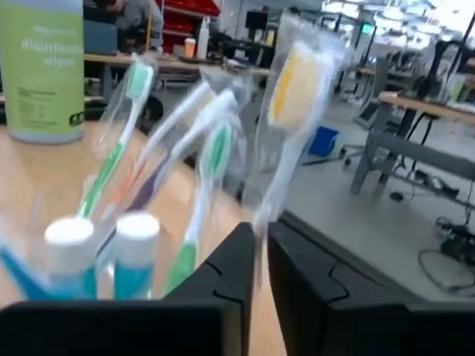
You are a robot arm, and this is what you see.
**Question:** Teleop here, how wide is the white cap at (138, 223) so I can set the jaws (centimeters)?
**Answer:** 2.1cm

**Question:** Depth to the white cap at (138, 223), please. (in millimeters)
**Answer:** 168mm

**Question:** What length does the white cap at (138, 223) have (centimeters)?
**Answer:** 3.0cm

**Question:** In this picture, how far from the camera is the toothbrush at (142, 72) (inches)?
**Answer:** 9.6in

